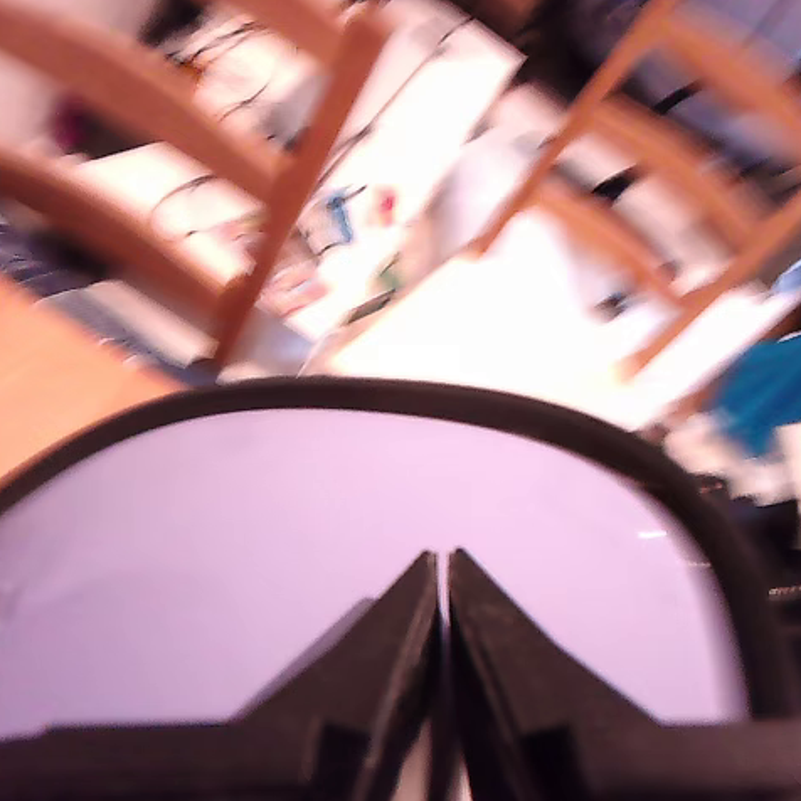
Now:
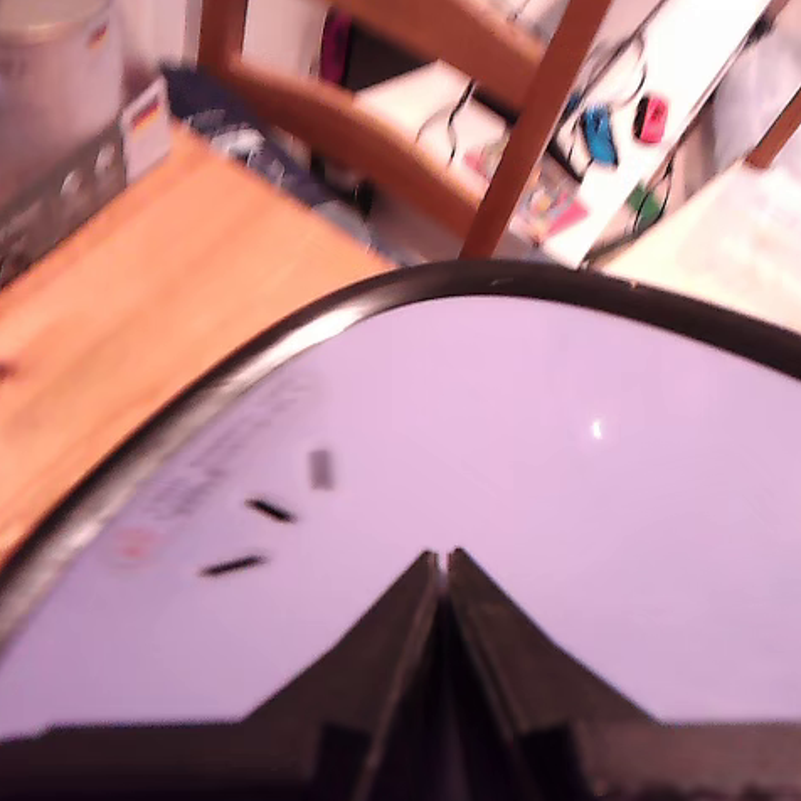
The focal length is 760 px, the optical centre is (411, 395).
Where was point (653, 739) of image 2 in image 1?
on the gripper
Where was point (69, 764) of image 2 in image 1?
on the gripper
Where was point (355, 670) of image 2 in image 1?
on the gripper
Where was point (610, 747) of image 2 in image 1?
on the gripper
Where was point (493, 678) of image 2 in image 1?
on the gripper
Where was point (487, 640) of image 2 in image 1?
on the gripper
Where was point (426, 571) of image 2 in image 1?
on the gripper
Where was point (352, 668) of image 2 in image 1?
on the gripper
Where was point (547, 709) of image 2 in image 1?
on the gripper
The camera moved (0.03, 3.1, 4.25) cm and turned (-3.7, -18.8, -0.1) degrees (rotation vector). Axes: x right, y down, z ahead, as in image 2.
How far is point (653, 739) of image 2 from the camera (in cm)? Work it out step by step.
In image 1: it moves with the camera, so can't triangulate
Depth ≈ 5.5 cm
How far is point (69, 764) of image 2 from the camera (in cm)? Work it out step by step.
In image 1: it moves with the camera, so can't triangulate
Depth ≈ 5.5 cm
